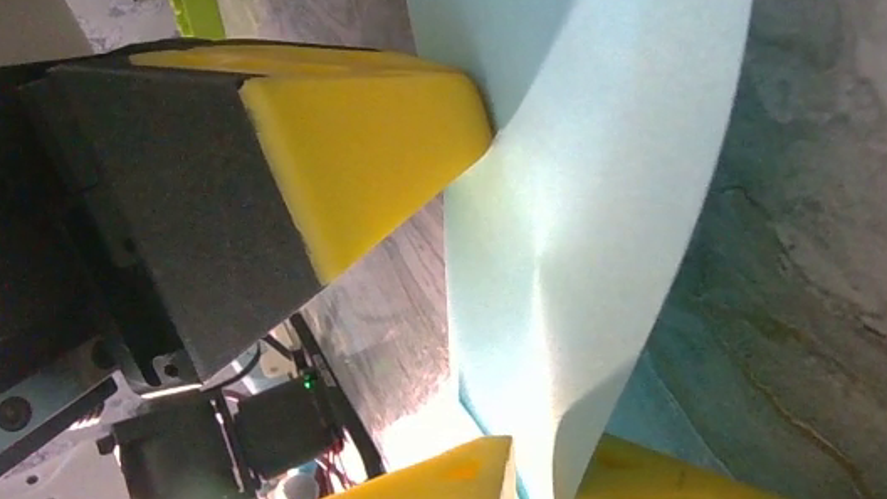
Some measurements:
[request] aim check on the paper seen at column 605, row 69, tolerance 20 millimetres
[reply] No
